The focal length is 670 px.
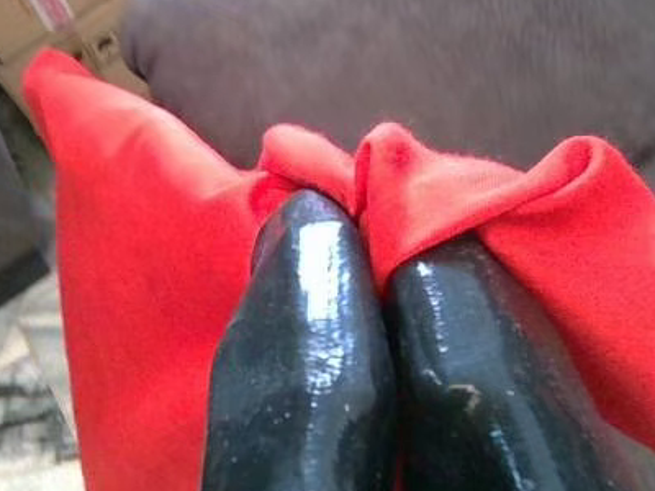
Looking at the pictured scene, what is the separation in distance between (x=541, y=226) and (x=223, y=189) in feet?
0.188

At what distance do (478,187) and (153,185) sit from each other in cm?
8.0

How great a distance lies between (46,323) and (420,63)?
2.682 feet

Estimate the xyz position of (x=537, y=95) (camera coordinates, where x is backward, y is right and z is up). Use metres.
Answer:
(-0.325, 0.101, 0.073)

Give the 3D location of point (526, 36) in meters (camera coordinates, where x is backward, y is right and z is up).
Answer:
(-0.323, 0.096, 0.101)

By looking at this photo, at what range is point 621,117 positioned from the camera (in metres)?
0.349

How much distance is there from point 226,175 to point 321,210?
5.1 centimetres

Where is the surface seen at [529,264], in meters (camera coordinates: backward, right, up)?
(-0.074, 0.022, -0.002)

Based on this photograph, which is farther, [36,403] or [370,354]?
[36,403]

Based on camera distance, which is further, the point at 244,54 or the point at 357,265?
the point at 244,54

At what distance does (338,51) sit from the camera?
1.023 ft

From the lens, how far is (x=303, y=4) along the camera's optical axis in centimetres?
31.8

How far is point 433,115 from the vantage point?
31.2cm

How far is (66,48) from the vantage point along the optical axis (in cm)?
98.9

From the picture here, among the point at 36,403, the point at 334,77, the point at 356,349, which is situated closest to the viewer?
the point at 356,349

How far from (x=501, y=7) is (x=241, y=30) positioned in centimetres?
12.6

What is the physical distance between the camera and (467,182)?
0.077m

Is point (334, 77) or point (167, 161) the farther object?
point (334, 77)

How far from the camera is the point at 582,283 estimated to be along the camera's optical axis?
75mm

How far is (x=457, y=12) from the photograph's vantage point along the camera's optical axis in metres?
0.319

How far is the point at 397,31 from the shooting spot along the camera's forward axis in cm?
31.4

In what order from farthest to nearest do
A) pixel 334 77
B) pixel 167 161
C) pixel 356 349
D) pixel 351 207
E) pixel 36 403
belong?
1. pixel 36 403
2. pixel 334 77
3. pixel 167 161
4. pixel 351 207
5. pixel 356 349

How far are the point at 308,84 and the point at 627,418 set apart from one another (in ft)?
0.831
